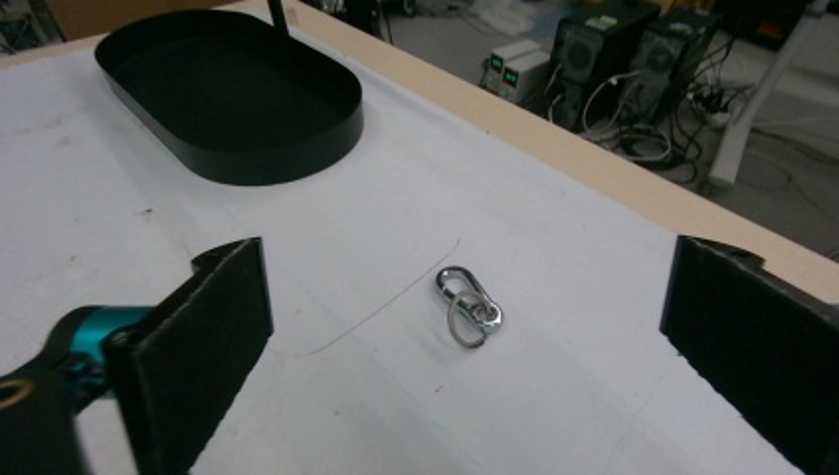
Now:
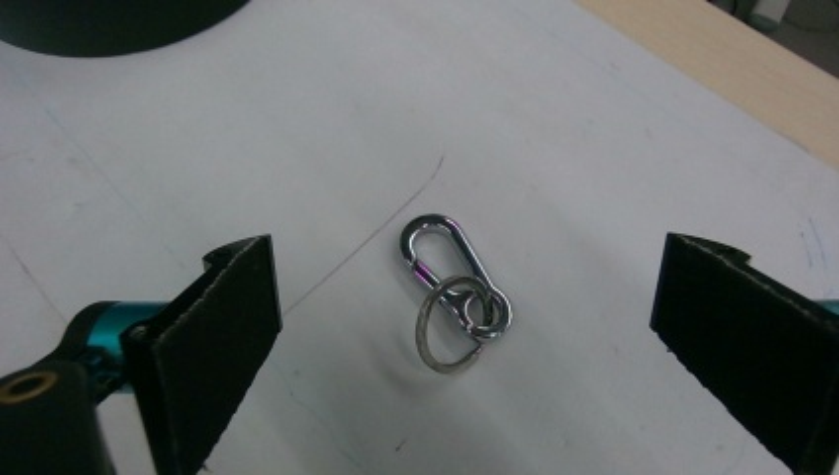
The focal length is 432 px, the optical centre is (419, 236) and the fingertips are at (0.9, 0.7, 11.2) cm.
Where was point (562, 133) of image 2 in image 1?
[532, 226]
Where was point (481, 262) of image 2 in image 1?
[485, 290]
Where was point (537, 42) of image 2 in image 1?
[514, 179]
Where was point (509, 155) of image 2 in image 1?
[500, 237]
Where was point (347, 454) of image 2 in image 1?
[407, 393]
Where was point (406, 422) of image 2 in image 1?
[442, 376]
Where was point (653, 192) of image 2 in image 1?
[590, 259]
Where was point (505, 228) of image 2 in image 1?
[498, 273]
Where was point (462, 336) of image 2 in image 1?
[474, 330]
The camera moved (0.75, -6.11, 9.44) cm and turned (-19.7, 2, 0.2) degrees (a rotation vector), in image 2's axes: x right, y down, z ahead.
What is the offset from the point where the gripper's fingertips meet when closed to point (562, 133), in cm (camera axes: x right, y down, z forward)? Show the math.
Same point in image 1: (532, 226)
Lens distortion: small
With the camera's turn undone = (532, 226) rotated by (19.7, -2, -0.2) degrees = (523, 70)
Shift in y = 70 - 133 = -63 px
Pixels from centre = 70 - 236 = -166 px
Depth = (focal length × move down - pixels from centre × move ahead) / shift = (432 × (-6.11) - (-166) × 9.44) / (-63) = (-2639.52 - (-1567.04)) / (-63) = -1072.48 / (-63) = 17.0 cm
Right of the camera = (x - centre x) × depth / focal length = (562 - 419) × 17.0 / 432 = 5.6 cm
Down from the camera = (y - centre y) × depth / focal length = (133 - 236) × 17.0 / 432 = -4.1 cm
From the fingertips = (right, down, depth) - fingertips = (5.6, -4.1, 17.0) - (0.9, 0.7, 11.2) = (4.7, -4.8, 5.8) cm
If I closed now, would that point be between the fingertips? no
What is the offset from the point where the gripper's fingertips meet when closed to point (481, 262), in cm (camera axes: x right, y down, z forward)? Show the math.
Same point in image 1: (485, 290)
Lens distortion: small
With the camera's turn undone = (485, 290) rotated by (19.7, -2, -0.2) degrees = (470, 140)
Shift in y = 140 - 262 = -122 px
Pixels from centre = 140 - 236 = -96 px
Depth = (focal length × move down - pixels from centre × move ahead) / shift = (432 × (-6.11) - (-96) × 9.44) / (-122) = (-2639.52 - (-906.24)) / (-122) = -1733.28 / (-122) = 14.2 cm
Right of the camera = (x - centre x) × depth / focal length = (481 - 419) × 14.2 / 432 = 2.0 cm
Down from the camera = (y - centre y) × depth / focal length = (262 - 236) × 14.2 / 432 = 0.9 cm
From the fingertips = (right, down, depth) - fingertips = (2.0, 0.9, 14.2) - (0.9, 0.7, 11.2) = (1.1, 0.2, 3.0) cm
If I closed now, would that point be between the fingertips? no
